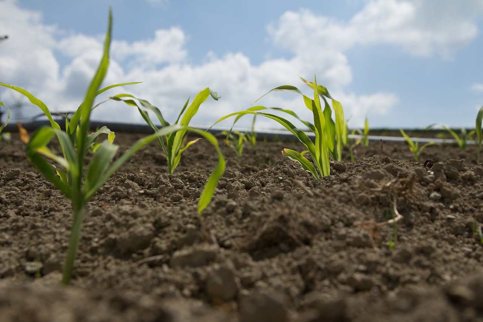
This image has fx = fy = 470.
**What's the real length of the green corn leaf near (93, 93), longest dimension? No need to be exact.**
Looks like 5 in.

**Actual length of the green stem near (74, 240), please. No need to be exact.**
3 in, roughly.

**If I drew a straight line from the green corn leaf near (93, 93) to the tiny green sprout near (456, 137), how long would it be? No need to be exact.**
Straight line: 39 in.

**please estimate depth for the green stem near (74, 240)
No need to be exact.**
I'd estimate 15 in.

